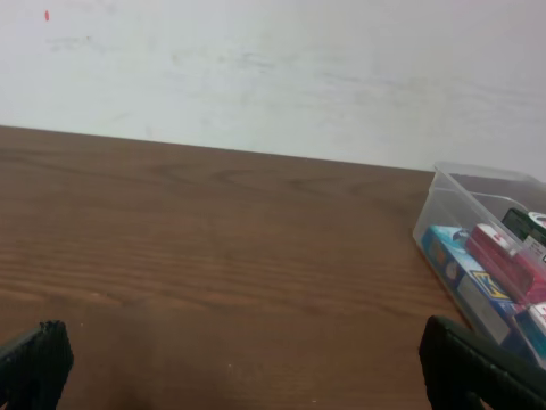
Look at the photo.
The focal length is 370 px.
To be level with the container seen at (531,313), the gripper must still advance 15 cm.
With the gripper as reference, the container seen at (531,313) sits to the right.
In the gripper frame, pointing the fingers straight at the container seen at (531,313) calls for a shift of 23 cm to the right and 13 cm down.
